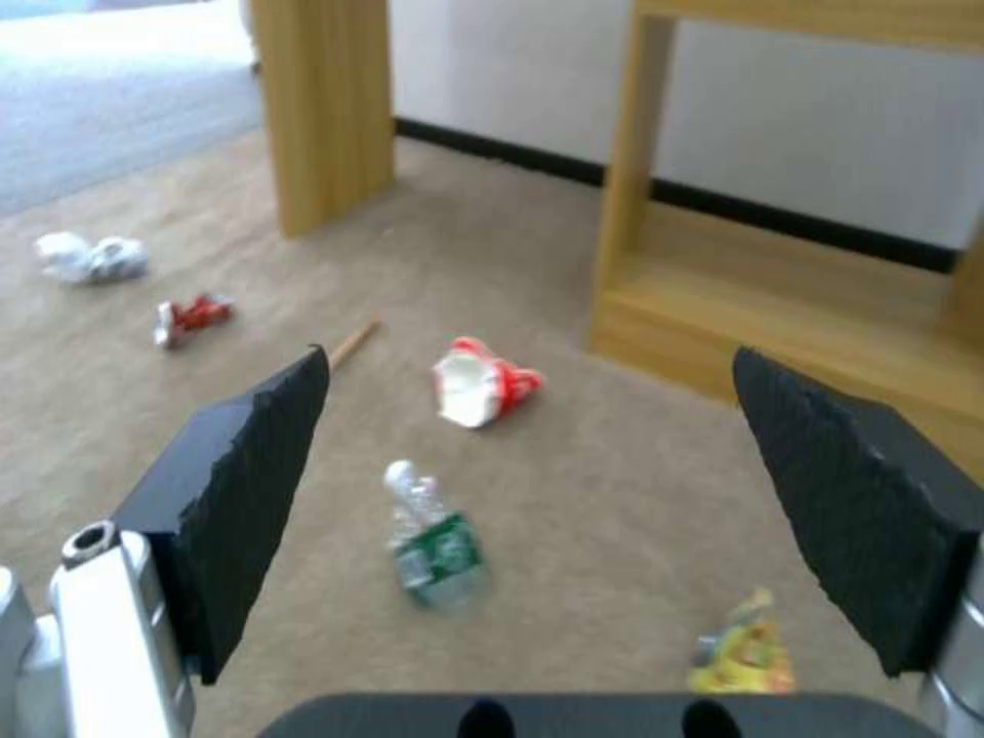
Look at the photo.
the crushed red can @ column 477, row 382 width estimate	12 centimetres.
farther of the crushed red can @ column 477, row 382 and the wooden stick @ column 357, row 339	The wooden stick.
